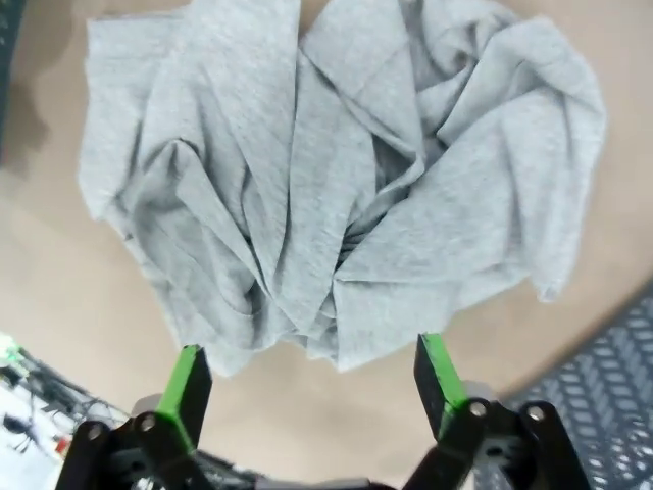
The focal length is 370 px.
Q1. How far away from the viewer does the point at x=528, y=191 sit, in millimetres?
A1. ~135 millimetres

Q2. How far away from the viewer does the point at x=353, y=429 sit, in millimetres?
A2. ~325 millimetres

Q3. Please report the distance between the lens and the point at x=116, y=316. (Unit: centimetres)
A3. ~27 centimetres

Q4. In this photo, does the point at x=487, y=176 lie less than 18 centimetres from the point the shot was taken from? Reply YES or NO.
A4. YES

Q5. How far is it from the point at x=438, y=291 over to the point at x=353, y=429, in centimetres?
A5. ~22 centimetres

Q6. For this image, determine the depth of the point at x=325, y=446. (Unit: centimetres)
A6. ~36 centimetres

